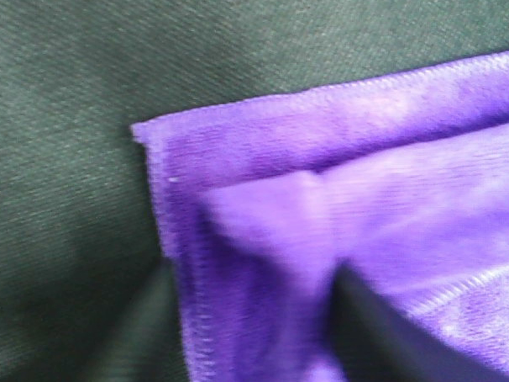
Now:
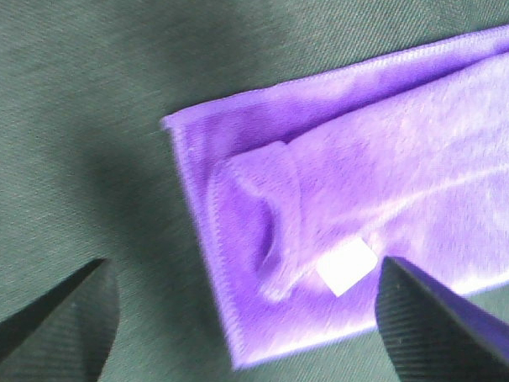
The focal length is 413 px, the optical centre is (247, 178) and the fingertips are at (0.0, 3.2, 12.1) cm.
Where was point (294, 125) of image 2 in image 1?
[334, 153]
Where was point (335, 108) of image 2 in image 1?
[396, 132]
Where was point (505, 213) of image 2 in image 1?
out of view
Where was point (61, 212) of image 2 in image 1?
out of view
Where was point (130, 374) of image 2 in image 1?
out of view
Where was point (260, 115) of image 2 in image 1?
[283, 134]
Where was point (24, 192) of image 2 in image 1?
out of view
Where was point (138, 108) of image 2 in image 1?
[90, 110]
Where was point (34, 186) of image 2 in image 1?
out of view
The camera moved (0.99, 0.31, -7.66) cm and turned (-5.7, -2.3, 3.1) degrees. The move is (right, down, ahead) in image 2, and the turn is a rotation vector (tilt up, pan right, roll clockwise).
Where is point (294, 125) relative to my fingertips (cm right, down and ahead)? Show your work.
In image 1: (334, 153)
Lens distortion: small
Without the rotation = (334, 153) rotated by (5.7, 2.3, -3.1) degrees = (350, 106)
Disparity in x = 350 - 294 = 56 px
Pixels from centre = 350 - 247 = 103 px
Depth = (focal length * move right - pixels from centre * move ahead) / disparity = (413 * 0.99 - 103 * (-7.66)) / 56 = (408.87 - (-788.98)) / 56 = 1197.85 / 56 = 21.4 cm
Right of the camera = (x - centre x) * depth / focal length = (294 - 247) * 21.4 / 413 = 2.4 cm
Down from the camera = (y - centre y) * depth / focal length = (125 - 178) * 21.4 / 413 = -2.7 cm
From the fingertips = (right, down, depth) - fingertips = (2.4, -2.7, 21.4) - (0.0, 3.2, 12.1) = (2.4, -5.9, 9.3) cm
Between the fingers? no
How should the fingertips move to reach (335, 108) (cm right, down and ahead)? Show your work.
In image 1: (396, 132)
Lens distortion: small
Without the rotation = (396, 132) rotated by (5.7, 2.3, -3.1) degrees = (414, 80)
Disparity in x = 414 - 335 = 79 px
Pixels from centre = 414 - 247 = 167 px
Depth = (focal length * move right - pixels from centre * move ahead) / disparity = (413 * 0.99 - 167 * (-7.66)) / 79 = (408.87 - (-1279.22)) / 79 = 1688.09 / 79 = 21.4 cm
Right of the camera = (x - centre x) * depth / focal length = (335 - 247) * 21.4 / 413 = 4.6 cm
Down from the camera = (y - centre y) * depth / focal length = (108 - 178) * 21.4 / 413 = -3.6 cm
From the fingertips = (right, down, depth) - fingertips = (4.6, -3.6, 21.4) - (0.0, 3.2, 12.1) = (4.6, -6.8, 9.3) cm
Between the fingers? no
